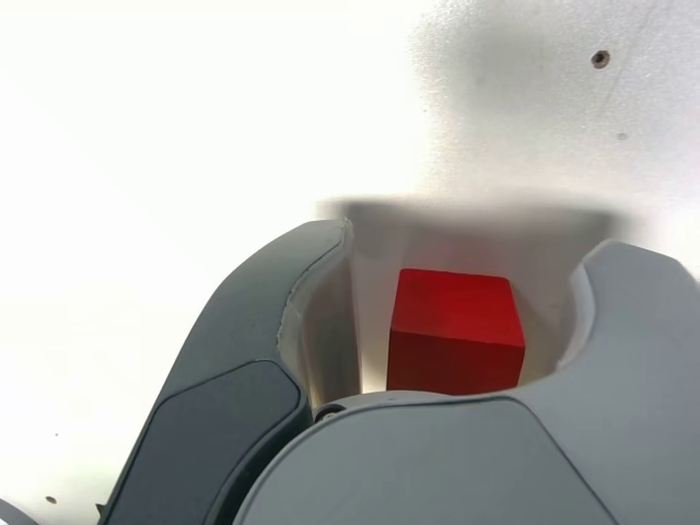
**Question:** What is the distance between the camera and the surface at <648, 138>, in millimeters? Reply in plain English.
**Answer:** Along the camera's viewing axis, the surface at <648, 138> is 124 mm out.

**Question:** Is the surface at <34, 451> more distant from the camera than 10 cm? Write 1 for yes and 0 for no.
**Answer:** 1

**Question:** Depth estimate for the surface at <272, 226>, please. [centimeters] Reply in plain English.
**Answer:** The estimated depth of the surface at <272, 226> from the camera is 16.5 cm.

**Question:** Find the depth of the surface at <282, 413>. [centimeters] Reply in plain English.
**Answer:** The depth of the surface at <282, 413> is 6.7 cm.

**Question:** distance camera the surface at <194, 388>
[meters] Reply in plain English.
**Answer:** The z-distance from the camera to the surface at <194, 388> is 0.072 m.

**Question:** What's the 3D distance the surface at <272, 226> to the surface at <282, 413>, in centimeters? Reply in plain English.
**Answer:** From the surface at <272, 226> to the surface at <282, 413> it is 10.7 cm.

